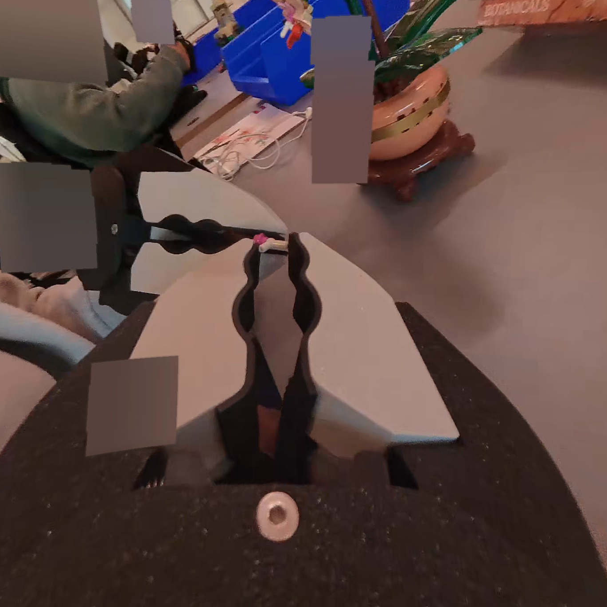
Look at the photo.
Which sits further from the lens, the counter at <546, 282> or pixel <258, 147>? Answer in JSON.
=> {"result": "pixel <258, 147>"}
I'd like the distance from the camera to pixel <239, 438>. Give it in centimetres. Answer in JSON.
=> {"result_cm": 7.7}
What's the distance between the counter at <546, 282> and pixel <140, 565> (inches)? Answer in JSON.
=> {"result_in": 8.0}
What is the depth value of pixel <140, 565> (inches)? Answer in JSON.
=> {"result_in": 1.8}
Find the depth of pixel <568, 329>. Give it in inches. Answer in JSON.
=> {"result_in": 6.7}
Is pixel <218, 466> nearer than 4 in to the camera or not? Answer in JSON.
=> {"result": false}
